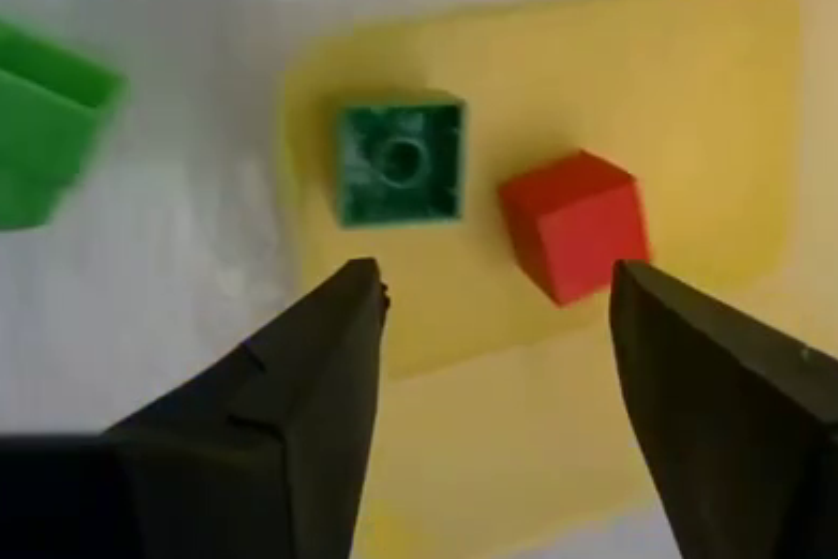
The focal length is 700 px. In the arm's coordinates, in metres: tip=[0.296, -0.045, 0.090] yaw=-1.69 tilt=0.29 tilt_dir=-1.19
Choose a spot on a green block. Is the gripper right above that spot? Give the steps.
Green block: at (397, 161)
Spot straight below the gripper: (381, 183)
Offset right in the image ≈ 0.004 m
Offset up in the image ≈ 0.006 m
Image right, in the arm's axes = (cos(yaw), sin(yaw)) = (cos(-1.69), sin(-1.69)) = (-0.119, -0.993)
Image up, in the arm's axes = (-sin(yaw), cos(yaw)) = (0.993, -0.119)
Move = offset right × image right + offset up × image up = 0.004 × (-0.119, -0.993) + 0.006 × (0.993, -0.119) = (0.005, -0.005) m
Goal = tip + move = (0.296, -0.045) + (0.005, -0.005) = (0.301, -0.050) m
Distance to move = √(0.005² + (-0.005)²) = 0.007 m
Lined up (within 0.02 m)? 0.007 < 0.02, so yes
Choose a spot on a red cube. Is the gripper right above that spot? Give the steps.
Red cube: at (573, 221)
Spot straight below the gripper: (381, 183)
Offset right in the image ≈ 0.053 m
Offset up in the image ≈ -0.011 m
Image right, in the arm's axes = (cos(yaw), sin(yaw)) = (cos(-1.69), sin(-1.69)) = (-0.119, -0.993)
Image up, in the arm's axes = (-sin(yaw), cos(yaw)) = (0.993, -0.119)
Move = offset right × image right + offset up × image up = 0.053 × (-0.119, -0.993) + (-0.011) × (0.993, -0.119) = (-0.017, -0.051) m
Goal = tip + move = (0.296, -0.045) + (-0.017, -0.051) = (0.279, -0.096) m
Distance to move = √((-0.017)² + (-0.051)²) = 0.054 m
Lined up (within 0.02 m)? 0.054 ≥ 0.02, so no
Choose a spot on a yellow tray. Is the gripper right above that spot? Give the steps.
Yellow tray: at (701, 78)
Spot straight below the gripper: (381, 183)
Offset right in the image ≈ 0.111 m
Offset up in the image ≈ 0.026 m
Image right, in the arm's axes = (cos(yaw), sin(yaw)) = (cos(-1.69), sin(-1.69)) = (-0.119, -0.993)
Image up, in the arm's axes = (-sin(yaw), cos(yaw)) = (0.993, -0.119)
Move = offset right × image right + offset up × image up = 0.111 × (-0.119, -0.993) + 0.026 × (0.993, -0.119) = (0.013, -0.113) m
Goal = tip + move = (0.296, -0.045) + (0.013, -0.113) = (0.309, -0.158) m
Distance to move = √(0.013² + (-0.113)²) = 0.114 m
Lined up (within 0.02 m)? 0.114 ≥ 0.02, so no
